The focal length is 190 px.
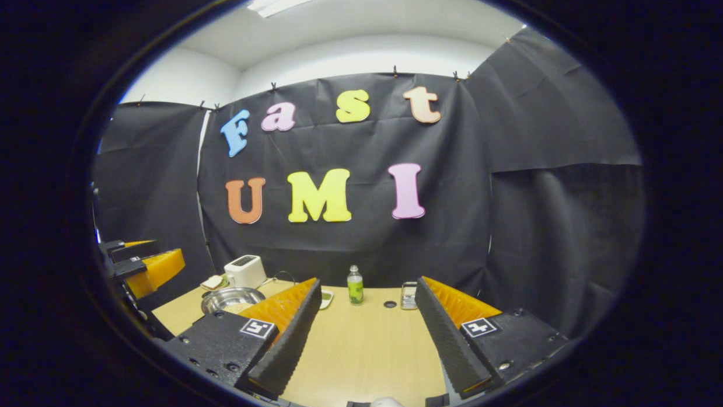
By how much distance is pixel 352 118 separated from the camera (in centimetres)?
95.7

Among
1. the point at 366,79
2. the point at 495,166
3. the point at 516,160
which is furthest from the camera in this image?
the point at 366,79

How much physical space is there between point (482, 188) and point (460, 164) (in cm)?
18.2

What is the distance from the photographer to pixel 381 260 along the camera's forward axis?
3.048 ft

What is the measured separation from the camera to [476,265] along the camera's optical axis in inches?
32.70

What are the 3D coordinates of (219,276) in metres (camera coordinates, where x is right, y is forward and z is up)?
(-0.787, 0.728, -0.442)

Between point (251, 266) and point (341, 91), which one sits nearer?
point (251, 266)

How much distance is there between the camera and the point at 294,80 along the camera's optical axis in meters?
1.018

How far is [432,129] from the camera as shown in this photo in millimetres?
874

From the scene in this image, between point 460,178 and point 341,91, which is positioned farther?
point 341,91

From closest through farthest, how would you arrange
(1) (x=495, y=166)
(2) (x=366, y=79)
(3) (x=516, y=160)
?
1. (3) (x=516, y=160)
2. (1) (x=495, y=166)
3. (2) (x=366, y=79)

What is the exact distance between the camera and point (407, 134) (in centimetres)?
90.4

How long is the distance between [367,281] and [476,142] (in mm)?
1046

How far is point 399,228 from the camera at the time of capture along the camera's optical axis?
0.915 m

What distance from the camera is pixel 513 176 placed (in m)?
0.626

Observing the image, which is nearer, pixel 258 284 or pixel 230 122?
pixel 258 284

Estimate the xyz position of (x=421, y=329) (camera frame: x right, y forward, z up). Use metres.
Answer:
(0.206, 0.484, -0.490)

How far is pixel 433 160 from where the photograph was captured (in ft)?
2.831

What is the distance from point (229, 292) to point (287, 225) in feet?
1.792

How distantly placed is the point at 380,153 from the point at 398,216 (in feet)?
1.234

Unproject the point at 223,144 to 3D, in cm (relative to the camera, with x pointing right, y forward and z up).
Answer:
(-97.0, 99.2, 48.1)

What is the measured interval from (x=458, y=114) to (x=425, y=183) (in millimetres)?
514

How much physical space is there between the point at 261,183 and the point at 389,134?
2.574 feet
